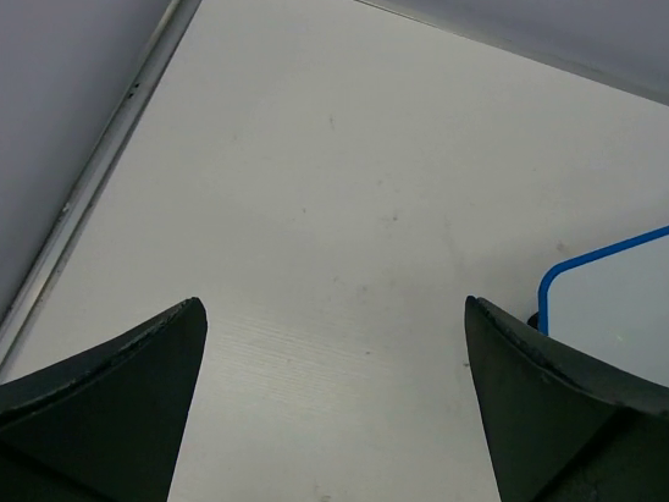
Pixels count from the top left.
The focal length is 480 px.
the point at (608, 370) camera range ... 88 mm
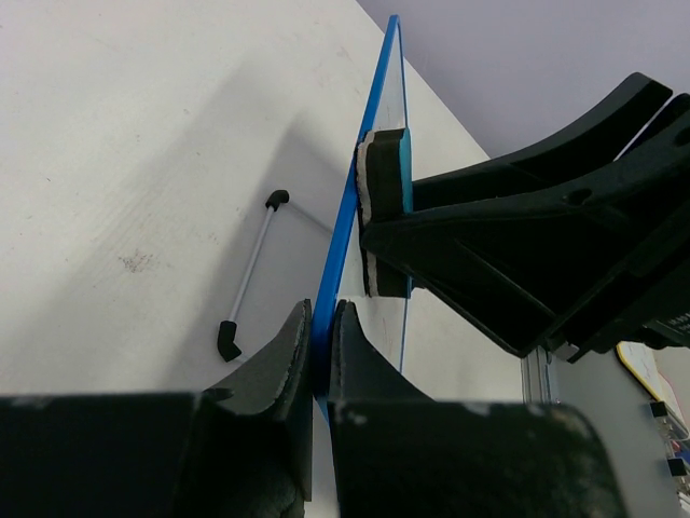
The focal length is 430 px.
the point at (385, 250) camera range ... 173 mm
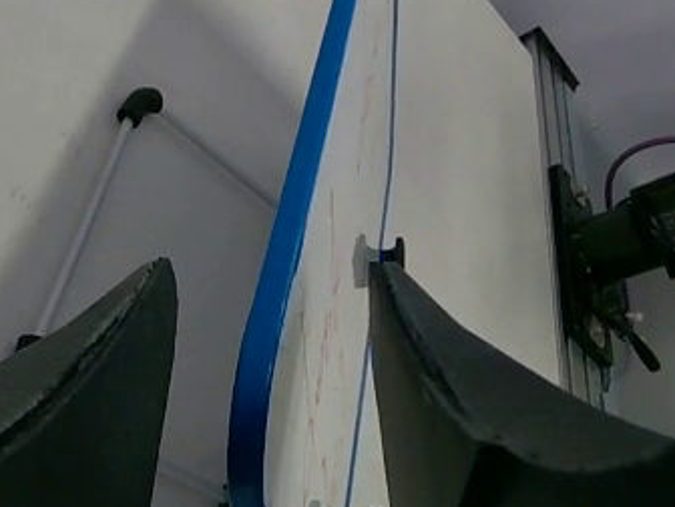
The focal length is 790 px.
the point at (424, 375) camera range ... 95 mm
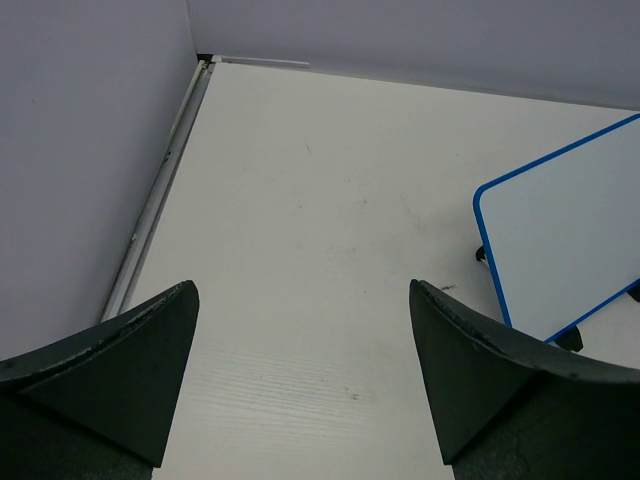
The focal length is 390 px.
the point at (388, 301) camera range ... 506 mm
